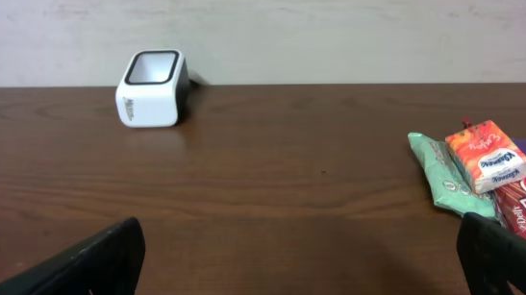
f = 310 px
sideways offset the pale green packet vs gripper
6.3 inches right
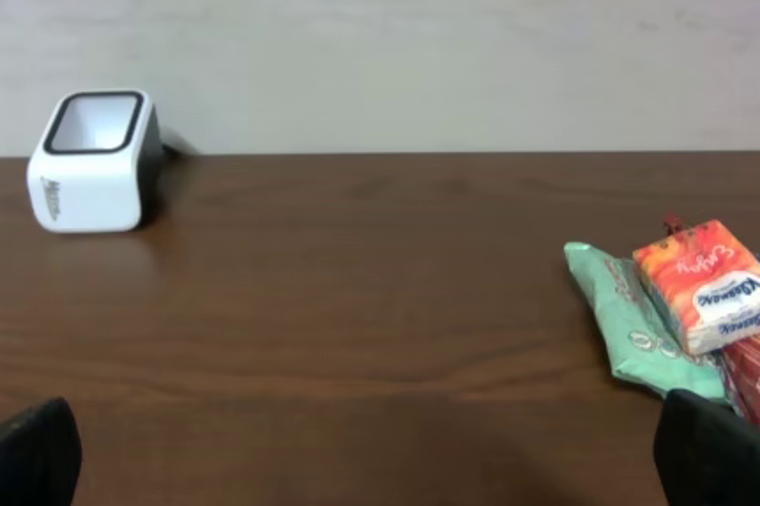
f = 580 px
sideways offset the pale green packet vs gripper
6.2 inches right
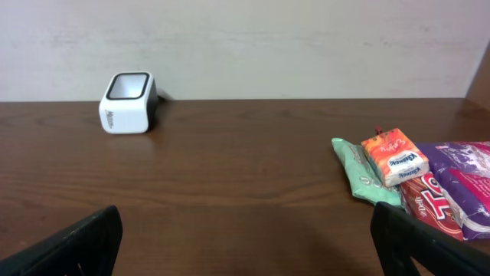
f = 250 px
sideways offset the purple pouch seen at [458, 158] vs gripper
10.8 inches right
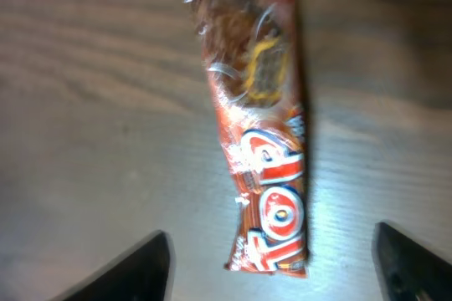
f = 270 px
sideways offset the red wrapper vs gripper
0.4 inches left
